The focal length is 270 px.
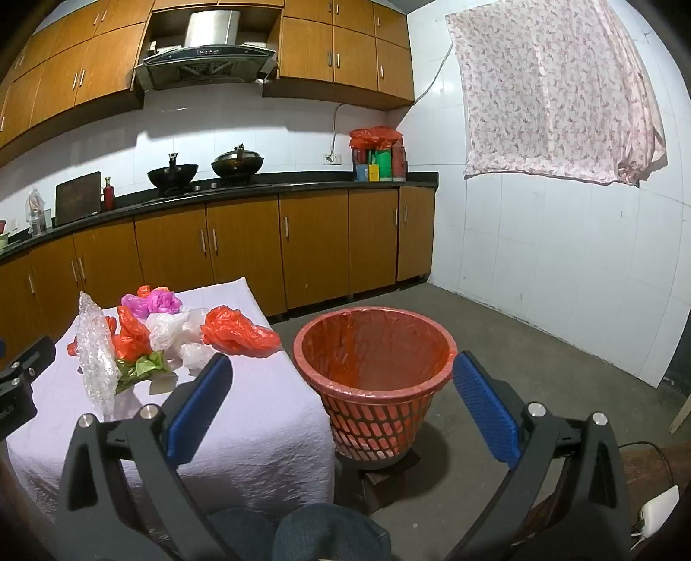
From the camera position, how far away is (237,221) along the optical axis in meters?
1.201

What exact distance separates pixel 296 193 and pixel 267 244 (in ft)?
1.002

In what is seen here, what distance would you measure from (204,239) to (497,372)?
148.5cm

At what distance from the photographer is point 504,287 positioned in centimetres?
144.3

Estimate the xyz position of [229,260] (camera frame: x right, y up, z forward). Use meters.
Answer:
(-0.573, 0.106, 1.236)

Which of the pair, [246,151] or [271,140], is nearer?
[246,151]

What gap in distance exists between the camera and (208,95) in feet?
4.258

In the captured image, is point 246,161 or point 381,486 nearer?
point 381,486

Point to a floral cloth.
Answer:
(557,91)

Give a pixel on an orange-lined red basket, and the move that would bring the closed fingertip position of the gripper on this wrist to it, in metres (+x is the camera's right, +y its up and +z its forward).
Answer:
(374,367), offset (0.067, -0.155, 0.443)

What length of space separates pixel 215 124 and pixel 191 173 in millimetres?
511

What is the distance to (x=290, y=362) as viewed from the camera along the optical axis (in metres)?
0.368

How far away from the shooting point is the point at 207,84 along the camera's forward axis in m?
1.262

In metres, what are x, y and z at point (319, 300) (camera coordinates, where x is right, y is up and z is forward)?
(-0.143, -0.107, 1.567)

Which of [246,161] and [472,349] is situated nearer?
[472,349]

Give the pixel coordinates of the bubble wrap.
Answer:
(97, 352)

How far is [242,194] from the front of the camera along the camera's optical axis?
3.824 ft

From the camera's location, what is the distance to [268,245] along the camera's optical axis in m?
1.316

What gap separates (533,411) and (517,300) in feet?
5.422

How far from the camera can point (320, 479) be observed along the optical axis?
0.288m
